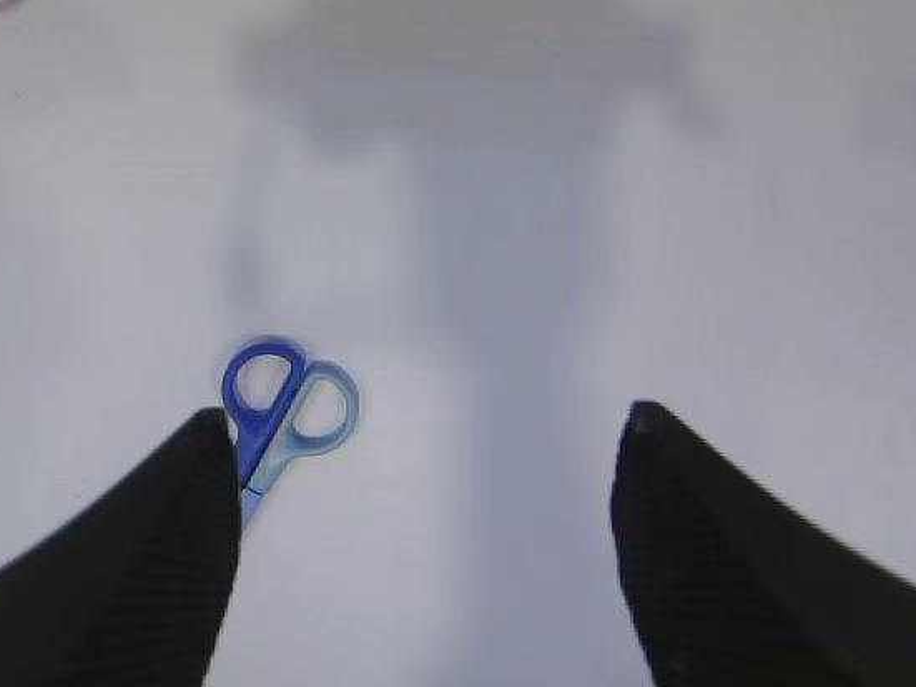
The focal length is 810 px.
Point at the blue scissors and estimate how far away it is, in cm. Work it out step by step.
Location: (270, 441)
Edge pixels: (226, 371), (300, 456)
Size in pixels = √((300 - 226)² + (456 - 371)²) = 113 px
Real size ≈ 4.4 cm
Depth = focal length × real size / size in pixels = 810 × 4.4 / 113 = 31.5 cm
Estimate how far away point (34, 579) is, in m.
0.076
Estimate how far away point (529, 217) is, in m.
0.316
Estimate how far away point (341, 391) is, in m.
0.318
